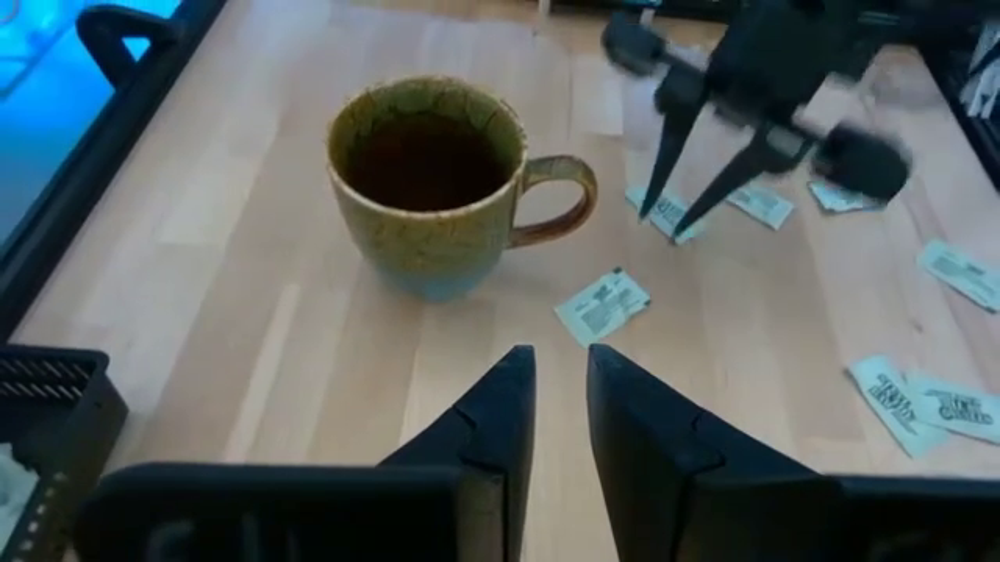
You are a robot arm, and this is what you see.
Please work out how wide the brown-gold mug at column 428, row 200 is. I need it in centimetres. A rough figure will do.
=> 10 centimetres
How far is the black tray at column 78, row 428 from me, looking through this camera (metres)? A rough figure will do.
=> 0.24 metres
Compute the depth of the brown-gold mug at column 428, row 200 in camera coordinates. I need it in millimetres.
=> 339 millimetres
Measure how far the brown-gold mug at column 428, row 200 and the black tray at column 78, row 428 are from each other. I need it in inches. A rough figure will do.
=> 9 inches
